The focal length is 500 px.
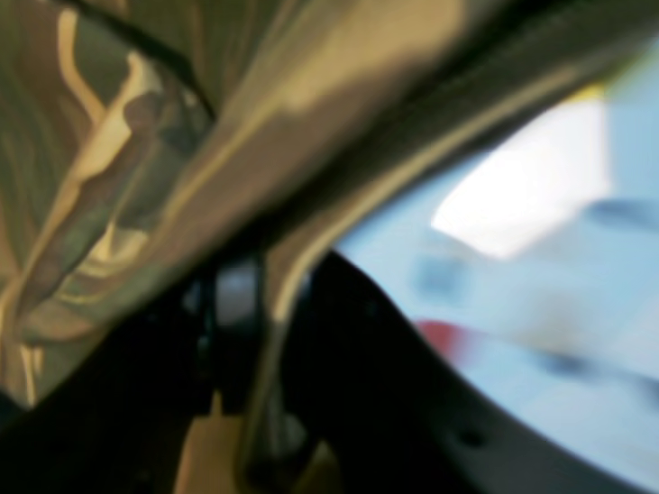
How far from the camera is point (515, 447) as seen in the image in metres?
0.058

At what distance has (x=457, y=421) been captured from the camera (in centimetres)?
6.1

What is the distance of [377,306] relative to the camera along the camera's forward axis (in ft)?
0.278

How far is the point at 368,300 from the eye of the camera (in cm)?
8.6
